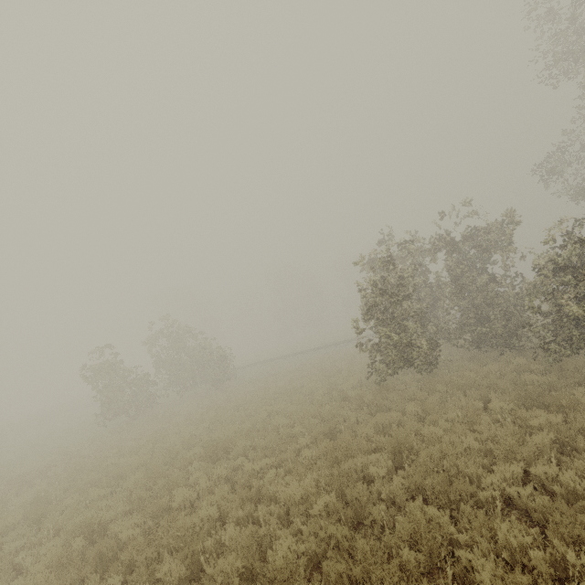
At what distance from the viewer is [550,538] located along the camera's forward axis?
13.1 feet

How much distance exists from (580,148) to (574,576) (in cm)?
2192

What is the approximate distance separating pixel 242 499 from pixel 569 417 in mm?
7936

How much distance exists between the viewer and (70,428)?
24.7m

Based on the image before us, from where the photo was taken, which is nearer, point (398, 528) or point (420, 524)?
point (420, 524)

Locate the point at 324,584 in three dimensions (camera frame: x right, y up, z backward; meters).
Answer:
(0.49, -4.55, -4.56)

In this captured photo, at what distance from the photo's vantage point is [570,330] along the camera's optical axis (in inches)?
342

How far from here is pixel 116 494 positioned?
9.08m

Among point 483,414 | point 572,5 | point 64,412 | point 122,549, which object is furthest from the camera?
point 64,412

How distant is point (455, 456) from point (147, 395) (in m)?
21.0

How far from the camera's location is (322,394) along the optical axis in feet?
49.2

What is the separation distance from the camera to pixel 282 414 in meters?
12.9

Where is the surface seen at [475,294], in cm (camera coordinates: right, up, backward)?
(828, -10, -1322)

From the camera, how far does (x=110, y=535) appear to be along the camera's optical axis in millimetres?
7062

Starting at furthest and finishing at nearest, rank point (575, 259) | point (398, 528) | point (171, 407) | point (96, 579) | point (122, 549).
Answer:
point (171, 407) → point (575, 259) → point (122, 549) → point (96, 579) → point (398, 528)

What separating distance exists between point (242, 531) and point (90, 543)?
4.59m

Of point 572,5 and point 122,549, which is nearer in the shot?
point 122,549

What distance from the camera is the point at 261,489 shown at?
772 cm

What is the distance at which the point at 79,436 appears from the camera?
19.2 meters

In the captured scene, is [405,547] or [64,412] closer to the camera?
[405,547]

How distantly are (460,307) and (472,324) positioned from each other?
987 mm

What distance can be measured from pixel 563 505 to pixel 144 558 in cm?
765

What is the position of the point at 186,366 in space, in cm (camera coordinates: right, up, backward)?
(-877, -619, -2430)
